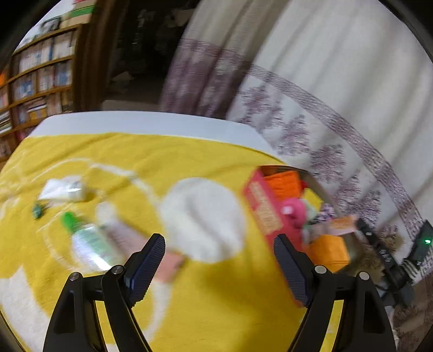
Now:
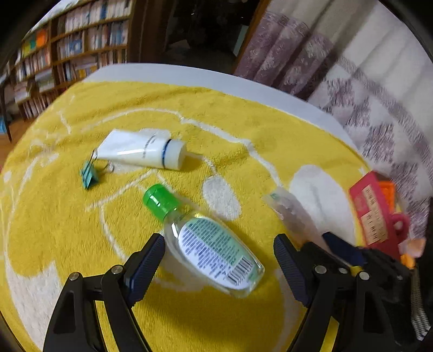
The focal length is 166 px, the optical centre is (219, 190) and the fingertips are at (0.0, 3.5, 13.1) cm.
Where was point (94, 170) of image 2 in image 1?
[40, 207]
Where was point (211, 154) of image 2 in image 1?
[105, 187]
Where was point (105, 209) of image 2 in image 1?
[47, 230]
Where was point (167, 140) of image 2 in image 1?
[75, 182]
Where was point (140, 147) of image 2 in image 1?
[62, 189]
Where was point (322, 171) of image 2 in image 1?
[204, 180]
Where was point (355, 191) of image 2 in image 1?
[245, 189]
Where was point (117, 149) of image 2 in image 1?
[52, 192]
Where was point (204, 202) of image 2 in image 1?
[96, 219]
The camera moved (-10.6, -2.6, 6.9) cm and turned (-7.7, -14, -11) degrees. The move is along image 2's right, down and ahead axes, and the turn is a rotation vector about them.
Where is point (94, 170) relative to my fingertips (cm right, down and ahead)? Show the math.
Match in image 1: (40, 207)
Lens distortion: too large to triangulate
Estimated depth ≈ 12.4 cm
Right of the camera ≈ -11.9 cm
Down from the camera ≈ -1.9 cm
Offset = (right, down, depth) - fingertips = (-11.9, -1.9, 12.4) - (0.0, 3.5, 13.1) = (-11.9, -5.4, -0.7) cm
Between the fingers? no
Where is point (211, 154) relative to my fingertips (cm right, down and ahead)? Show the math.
Match in image 1: (105, 187)
Lens distortion: too large to triangulate
Estimated depth ≈ 17.6 cm
Right of the camera = (x - centre x) * depth / focal length = (211 - 219) * 17.6 / 166 = -0.8 cm
Down from the camera = (y - centre y) * depth / focal length = (154 - 190) * 17.6 / 166 = -3.8 cm
Offset = (right, down, depth) - fingertips = (-0.8, -3.8, 17.6) - (0.0, 3.5, 13.1) = (-0.8, -7.3, 4.5) cm
Between the fingers? no
